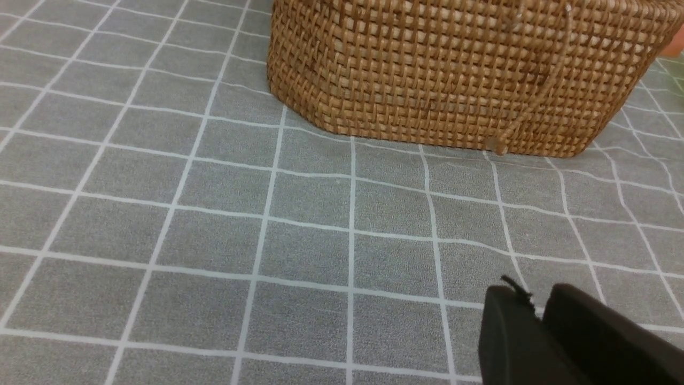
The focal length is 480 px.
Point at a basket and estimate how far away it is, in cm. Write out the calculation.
Location: (453, 75)
Edge pixels: (267, 78), (640, 78)
Span in the image = 640 - 267 = 373 px
Real span ≈ 25.0 cm
Distance from the camera = focal length * real span / span in the image = 480 * 25.0 / 373 = 32.2 cm
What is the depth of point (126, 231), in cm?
24.6
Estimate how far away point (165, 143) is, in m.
0.296
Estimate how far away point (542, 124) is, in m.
0.335
